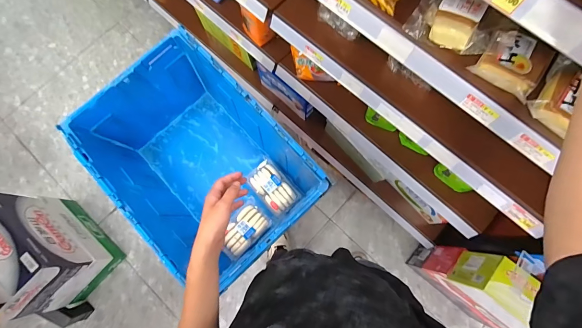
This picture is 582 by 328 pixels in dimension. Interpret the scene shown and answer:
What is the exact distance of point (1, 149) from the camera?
1.565m

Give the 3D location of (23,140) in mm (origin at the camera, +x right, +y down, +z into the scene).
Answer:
(-1375, -122, 1551)

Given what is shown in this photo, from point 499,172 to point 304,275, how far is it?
22.03 inches

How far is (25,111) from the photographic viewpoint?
5.425 ft

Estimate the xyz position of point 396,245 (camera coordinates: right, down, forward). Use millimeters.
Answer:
(498, 385, 1427)

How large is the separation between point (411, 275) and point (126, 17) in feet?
6.796

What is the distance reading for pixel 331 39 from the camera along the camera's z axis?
2.814ft

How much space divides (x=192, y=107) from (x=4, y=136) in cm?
128.0

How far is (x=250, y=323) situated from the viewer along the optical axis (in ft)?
1.237

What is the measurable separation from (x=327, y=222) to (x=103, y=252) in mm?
997

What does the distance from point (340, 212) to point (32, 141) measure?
1.620 meters

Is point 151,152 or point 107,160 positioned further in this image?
point 151,152

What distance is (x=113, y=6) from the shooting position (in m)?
1.745

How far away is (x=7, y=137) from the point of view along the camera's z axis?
5.177ft

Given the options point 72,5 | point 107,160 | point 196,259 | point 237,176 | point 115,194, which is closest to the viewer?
point 196,259

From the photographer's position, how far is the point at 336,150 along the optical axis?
1450mm

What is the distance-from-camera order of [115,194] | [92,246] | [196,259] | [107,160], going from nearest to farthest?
[196,259] → [115,194] → [107,160] → [92,246]

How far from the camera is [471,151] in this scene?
0.752 meters

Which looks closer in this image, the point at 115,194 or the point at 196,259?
the point at 196,259

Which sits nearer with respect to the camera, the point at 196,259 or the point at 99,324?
the point at 196,259

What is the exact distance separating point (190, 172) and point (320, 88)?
1.812 ft

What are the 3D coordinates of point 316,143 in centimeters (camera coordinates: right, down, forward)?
(12.6, -10.3, 148.4)

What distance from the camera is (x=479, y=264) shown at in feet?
2.994
